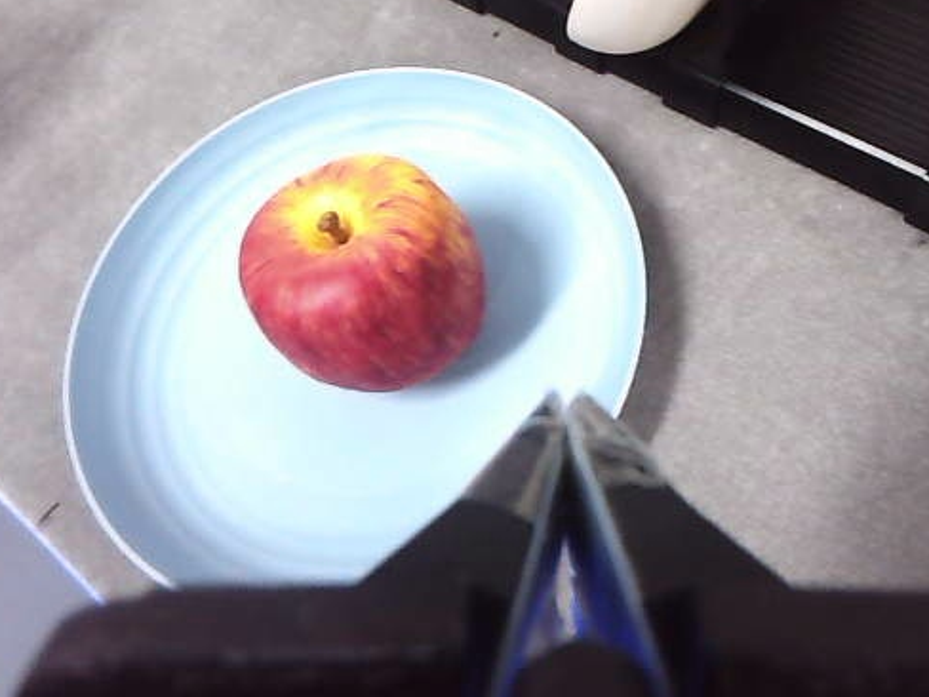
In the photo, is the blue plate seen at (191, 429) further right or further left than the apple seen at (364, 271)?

Left

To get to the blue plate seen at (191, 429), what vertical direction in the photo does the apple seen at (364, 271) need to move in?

Down

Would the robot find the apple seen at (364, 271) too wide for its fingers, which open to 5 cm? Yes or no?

Yes

